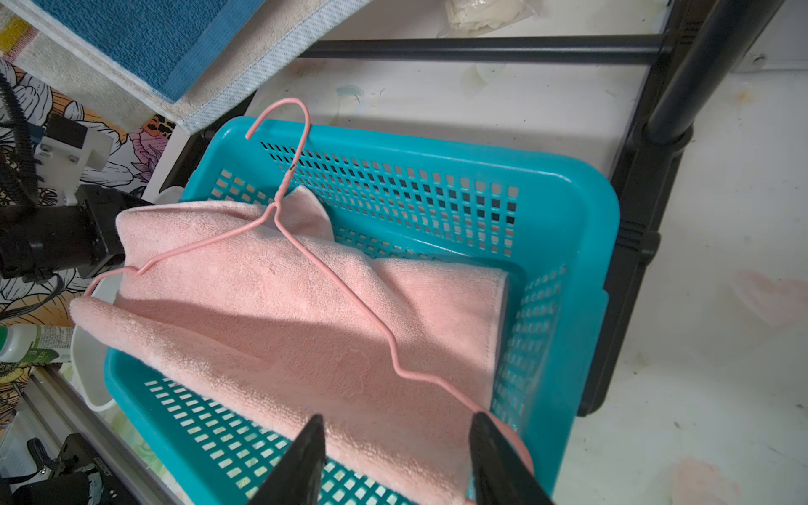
Moving the pink towel at 234,316 away from the photo's centre by pulling: which side is the puller on, left or right?
left

If the pink towel at 234,316 were knocked straight sideways toward the farther of the photo's left and right edges, which edge would it head for, right or left?
right

